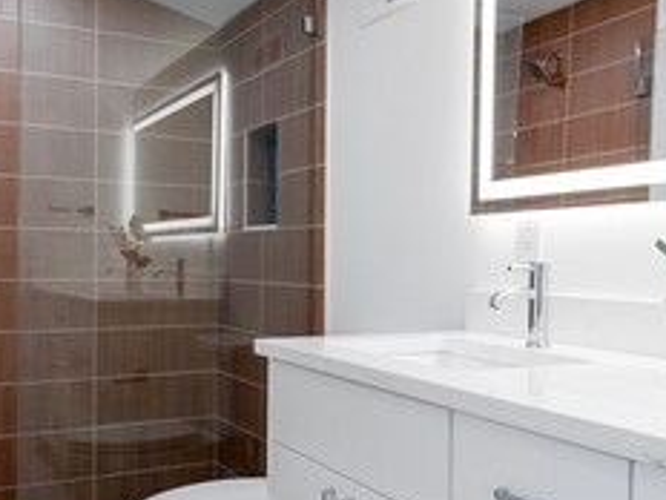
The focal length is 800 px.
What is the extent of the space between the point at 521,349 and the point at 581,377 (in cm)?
41

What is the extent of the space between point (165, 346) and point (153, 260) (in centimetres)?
30

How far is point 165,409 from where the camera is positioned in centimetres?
271

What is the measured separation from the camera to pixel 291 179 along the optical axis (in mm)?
2772

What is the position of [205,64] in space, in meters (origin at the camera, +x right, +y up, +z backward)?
(-0.43, 0.62, -2.71)

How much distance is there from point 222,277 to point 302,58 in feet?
2.64

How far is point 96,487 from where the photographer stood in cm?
256

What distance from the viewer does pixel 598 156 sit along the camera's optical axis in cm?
174

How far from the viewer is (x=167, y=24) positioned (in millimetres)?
2646

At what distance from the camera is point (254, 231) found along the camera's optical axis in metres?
2.79

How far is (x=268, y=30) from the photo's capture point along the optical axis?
110 inches

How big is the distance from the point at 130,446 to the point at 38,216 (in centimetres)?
81

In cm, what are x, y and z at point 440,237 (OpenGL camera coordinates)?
(29, 3, -217)

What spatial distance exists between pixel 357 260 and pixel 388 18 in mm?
735

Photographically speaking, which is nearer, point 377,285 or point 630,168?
point 630,168

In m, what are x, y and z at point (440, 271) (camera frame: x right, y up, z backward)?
(0.29, -0.06, -2.17)

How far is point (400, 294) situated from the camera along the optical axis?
7.58ft

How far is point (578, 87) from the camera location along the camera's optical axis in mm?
1806

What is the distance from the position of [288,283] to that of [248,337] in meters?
0.25

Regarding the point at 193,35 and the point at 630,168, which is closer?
the point at 630,168

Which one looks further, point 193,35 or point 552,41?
point 193,35
